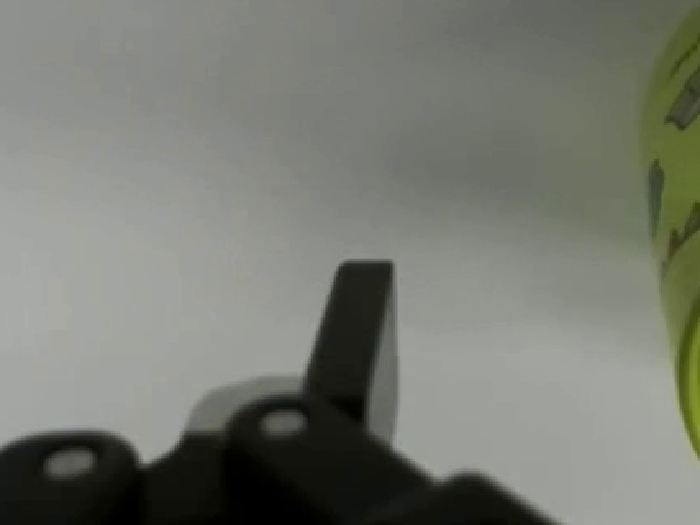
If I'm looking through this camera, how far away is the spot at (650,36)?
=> Depth: 26.0 centimeters.
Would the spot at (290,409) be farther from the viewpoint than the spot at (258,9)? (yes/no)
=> no
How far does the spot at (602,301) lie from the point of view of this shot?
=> Close to 29.9 centimeters.
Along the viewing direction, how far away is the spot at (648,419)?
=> The camera is 31.7 centimeters from the spot at (648,419).
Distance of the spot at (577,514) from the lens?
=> It's roughly 33.7 centimeters from the lens.
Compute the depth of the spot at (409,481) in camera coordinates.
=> Looks like 10.6 centimeters.
